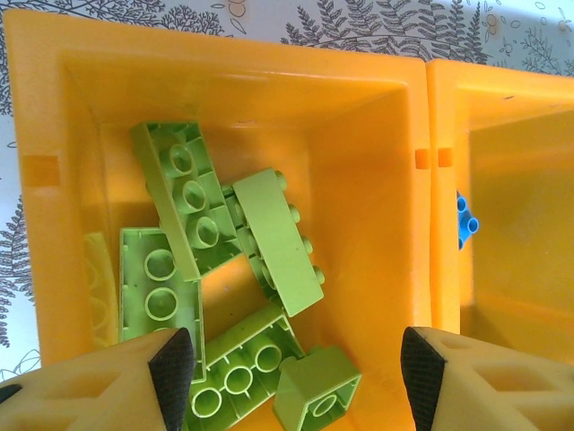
Q: Which way should I push the lime green lego @ (184, 188) to get it farther from the blue lego @ (469, 224): left or right, from the camera's view?
A: left
Q: If you traced a finger across the picture starting from its right side, would it hit the lime green lego @ (184, 188) after the blue lego @ (469, 224)?
A: yes
Q: If they were matching objects, which would take up fewer pixels in this wrist-camera shot, the lime green lego @ (184, 188) or the blue lego @ (469, 224)?
A: the blue lego
